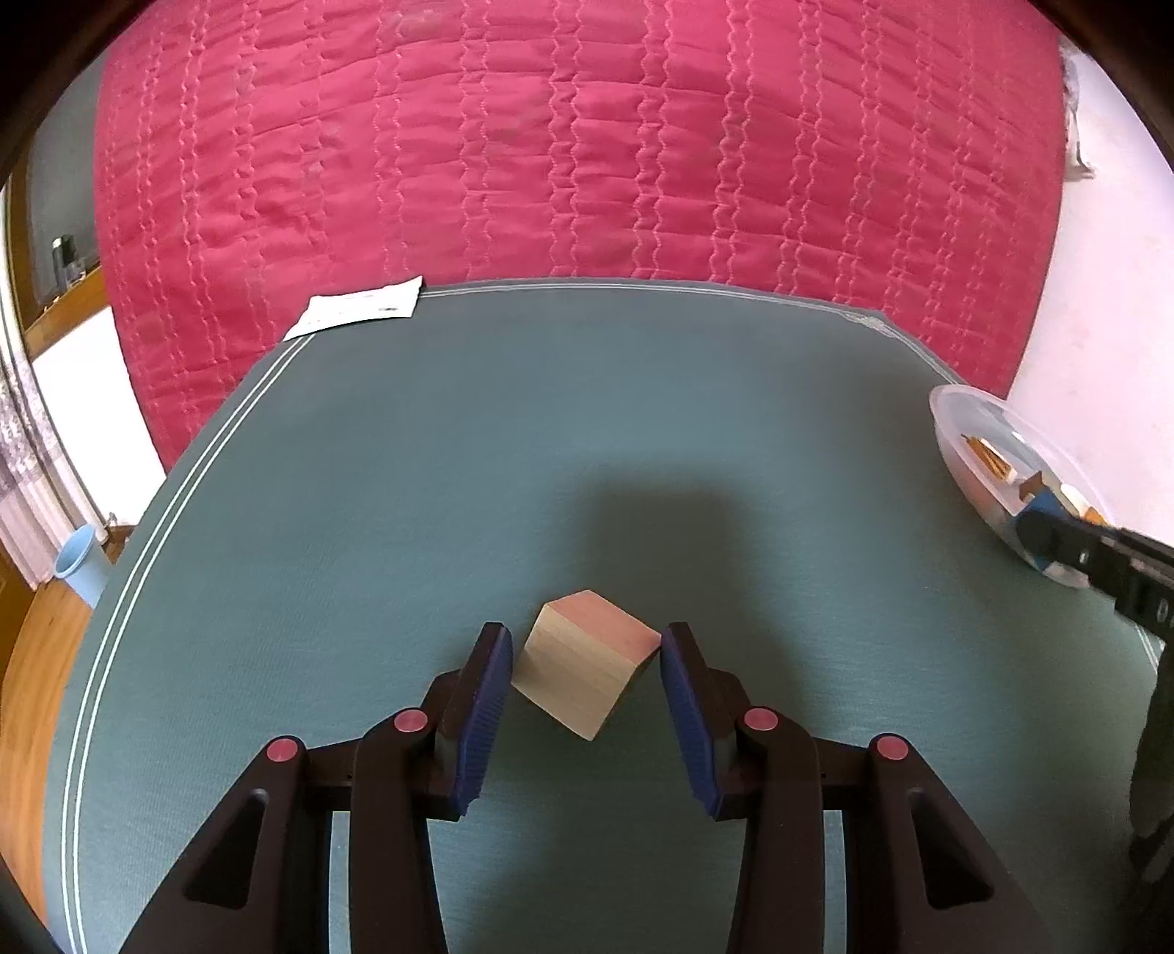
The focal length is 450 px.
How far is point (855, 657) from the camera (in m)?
0.158
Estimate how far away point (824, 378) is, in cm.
33.4
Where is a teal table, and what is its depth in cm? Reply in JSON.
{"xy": [513, 439], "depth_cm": 25.1}
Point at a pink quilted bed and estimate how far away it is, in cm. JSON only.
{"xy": [587, 147], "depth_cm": 38.2}
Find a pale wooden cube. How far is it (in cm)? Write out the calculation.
Location: (582, 664)
Edges: (535, 621), (625, 689)
Apparent size = √((625 − 535)² + (689 − 621)²) = 113 px
Physical size ≈ 3.0 cm
Depth = focal length × physical size / apparent size = 450 × 3.0 / 113 = 11.9 cm
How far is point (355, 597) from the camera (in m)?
0.170
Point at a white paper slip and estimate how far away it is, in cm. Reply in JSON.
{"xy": [360, 309], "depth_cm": 39.9}
